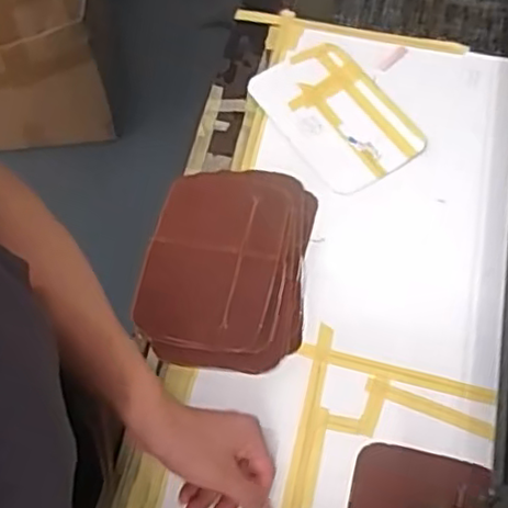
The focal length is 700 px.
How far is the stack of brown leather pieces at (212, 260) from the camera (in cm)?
73.7
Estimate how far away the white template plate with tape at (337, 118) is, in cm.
84.0
